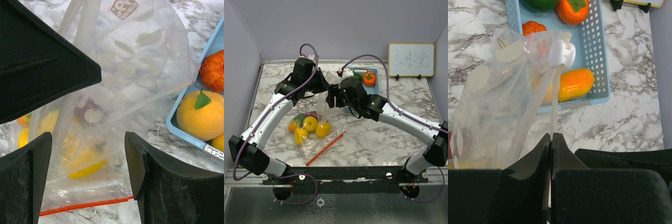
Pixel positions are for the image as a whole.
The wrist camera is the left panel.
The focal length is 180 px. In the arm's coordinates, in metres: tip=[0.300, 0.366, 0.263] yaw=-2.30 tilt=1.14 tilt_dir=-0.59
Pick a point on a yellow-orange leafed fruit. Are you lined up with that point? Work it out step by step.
Yellow-orange leafed fruit: pixel (203, 114)
Spot straight below the gripper: (126, 148)
Gap right in the picture ≈ 0.127 m
Gap up in the picture ≈ 0.042 m
Picture right, in the arm's axes = (cos(yaw), sin(yaw)) = (cos(-2.30), sin(-2.30)) = (-0.666, -0.746)
Picture up, in the arm's axes = (-sin(yaw), cos(yaw)) = (0.746, -0.666)
Move = gap right × picture right + gap up × picture up = 0.127 × (-0.666, -0.746) + 0.042 × (0.746, -0.666) = (-0.053, -0.123) m
Goal = tip + move = (0.300, 0.366) + (-0.053, -0.123) = (0.247, 0.243) m
Length of the move = √((-0.053)² + (-0.123)²) = 0.134 m
Lined up (within 0.02 m)? 0.134 ≥ 0.02, so no
